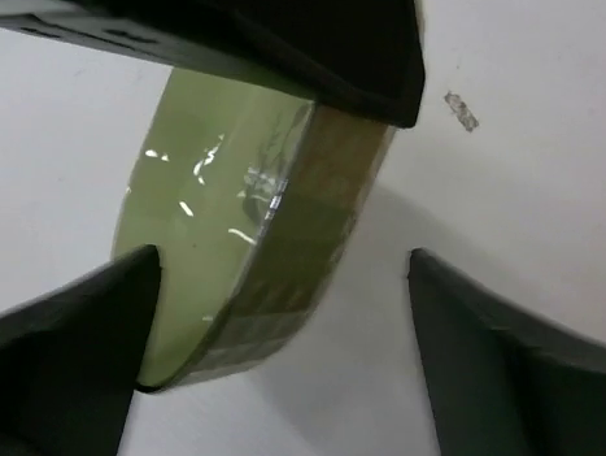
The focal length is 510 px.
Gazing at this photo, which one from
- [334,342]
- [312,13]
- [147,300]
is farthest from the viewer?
[334,342]

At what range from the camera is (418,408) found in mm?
270

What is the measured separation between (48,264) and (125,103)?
0.12 metres

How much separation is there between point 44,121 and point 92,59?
59mm

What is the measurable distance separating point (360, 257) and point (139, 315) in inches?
7.30

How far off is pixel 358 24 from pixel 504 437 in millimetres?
69

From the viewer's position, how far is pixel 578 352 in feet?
0.25

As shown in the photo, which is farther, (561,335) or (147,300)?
(147,300)

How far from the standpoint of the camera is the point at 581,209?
11.49 inches

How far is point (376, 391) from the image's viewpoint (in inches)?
10.84

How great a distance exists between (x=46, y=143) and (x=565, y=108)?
1.142 feet

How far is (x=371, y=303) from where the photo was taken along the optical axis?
29.0 cm

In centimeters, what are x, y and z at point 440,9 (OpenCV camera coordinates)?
(9.7, -15.3, 34.8)

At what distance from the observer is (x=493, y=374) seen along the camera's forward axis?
0.270 ft

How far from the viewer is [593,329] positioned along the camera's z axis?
10.68 inches

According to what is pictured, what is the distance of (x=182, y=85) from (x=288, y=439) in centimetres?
18.7

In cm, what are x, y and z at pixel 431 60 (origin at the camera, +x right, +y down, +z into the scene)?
(8.7, -11.3, 33.6)

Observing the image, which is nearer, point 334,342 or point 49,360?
point 49,360

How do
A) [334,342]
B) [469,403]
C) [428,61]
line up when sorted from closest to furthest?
[469,403] → [334,342] → [428,61]

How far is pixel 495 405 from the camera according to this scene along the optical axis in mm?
82

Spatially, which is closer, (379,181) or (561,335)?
(561,335)

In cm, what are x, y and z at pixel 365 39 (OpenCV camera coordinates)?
(1.1, -3.2, 8.5)

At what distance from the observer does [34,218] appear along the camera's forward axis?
33.5 cm
